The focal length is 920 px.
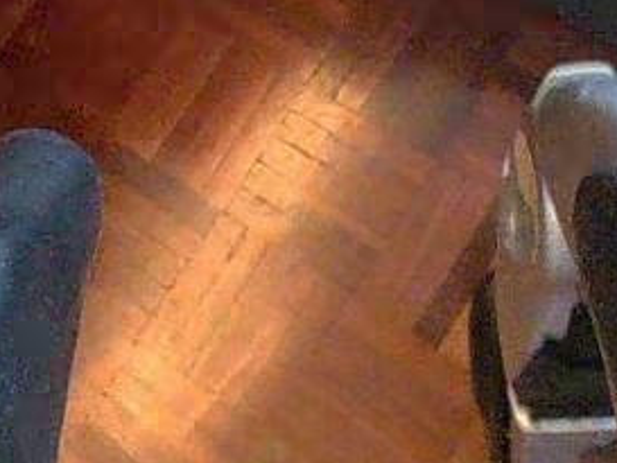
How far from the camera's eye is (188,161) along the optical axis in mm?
721

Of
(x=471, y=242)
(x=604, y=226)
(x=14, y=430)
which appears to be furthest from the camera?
(x=471, y=242)

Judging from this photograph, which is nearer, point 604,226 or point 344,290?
point 604,226

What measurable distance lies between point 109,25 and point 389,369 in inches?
14.14

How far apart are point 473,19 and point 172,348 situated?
34.9 centimetres

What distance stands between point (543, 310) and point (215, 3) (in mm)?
445

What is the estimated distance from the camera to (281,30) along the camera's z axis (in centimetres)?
71.8

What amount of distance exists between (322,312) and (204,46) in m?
0.234

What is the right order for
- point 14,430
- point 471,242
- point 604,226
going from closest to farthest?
point 14,430 → point 604,226 → point 471,242

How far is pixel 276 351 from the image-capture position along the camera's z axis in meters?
0.702

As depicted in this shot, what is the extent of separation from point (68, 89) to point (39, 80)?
28 millimetres

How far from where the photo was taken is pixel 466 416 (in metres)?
0.685

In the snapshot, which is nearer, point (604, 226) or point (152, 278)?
point (604, 226)

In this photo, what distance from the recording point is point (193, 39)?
2.385ft

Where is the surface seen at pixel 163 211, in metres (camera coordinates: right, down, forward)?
(-0.117, -0.016, 0.721)

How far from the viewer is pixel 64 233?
8.5cm

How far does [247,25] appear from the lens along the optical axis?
722 mm

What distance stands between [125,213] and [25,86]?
14.3 centimetres

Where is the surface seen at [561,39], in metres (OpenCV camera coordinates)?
(0.193, -0.147, 0.688)

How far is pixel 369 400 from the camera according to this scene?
0.693 m

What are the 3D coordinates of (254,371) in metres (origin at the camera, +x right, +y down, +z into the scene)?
(-0.043, 0.107, 0.704)

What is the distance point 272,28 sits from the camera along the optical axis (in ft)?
2.359

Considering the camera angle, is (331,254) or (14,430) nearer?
(14,430)
